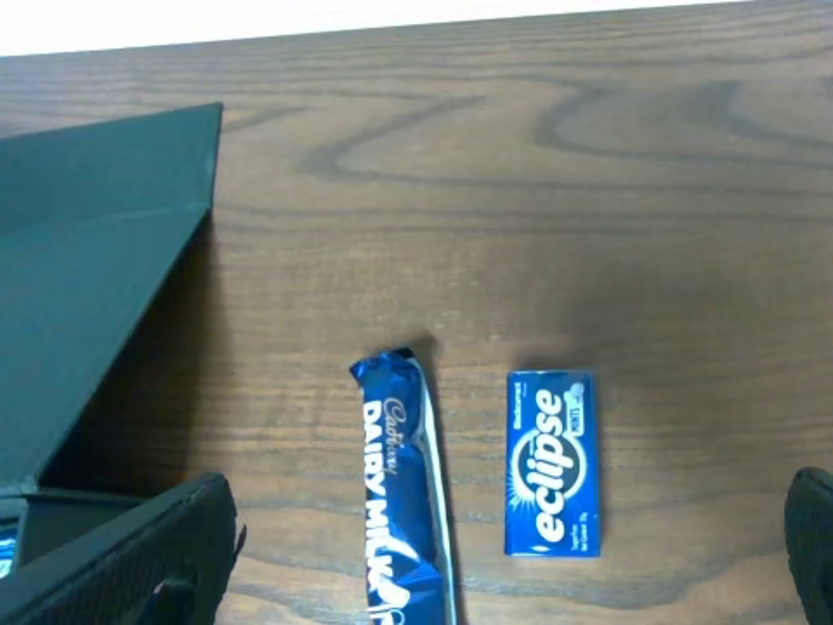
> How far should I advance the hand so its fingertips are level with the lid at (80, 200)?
Approximately 0.261 m.
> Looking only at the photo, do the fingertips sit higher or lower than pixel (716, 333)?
Lower.
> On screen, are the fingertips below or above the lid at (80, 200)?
Below.
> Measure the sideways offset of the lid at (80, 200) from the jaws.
0.257 m left.
